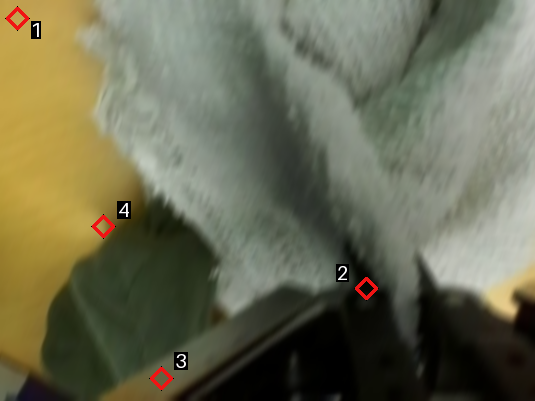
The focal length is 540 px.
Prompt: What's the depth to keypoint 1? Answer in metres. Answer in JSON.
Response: {"result_m": 0.221}

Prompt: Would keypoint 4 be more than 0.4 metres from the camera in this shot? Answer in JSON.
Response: {"result": false}

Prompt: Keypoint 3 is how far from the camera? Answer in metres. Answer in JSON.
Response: {"result_m": 0.098}

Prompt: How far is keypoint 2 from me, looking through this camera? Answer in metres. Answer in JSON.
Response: {"result_m": 0.131}

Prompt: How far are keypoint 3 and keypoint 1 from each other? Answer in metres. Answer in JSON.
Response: {"result_m": 0.180}

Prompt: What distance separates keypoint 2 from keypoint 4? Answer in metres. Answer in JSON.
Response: {"result_m": 0.156}

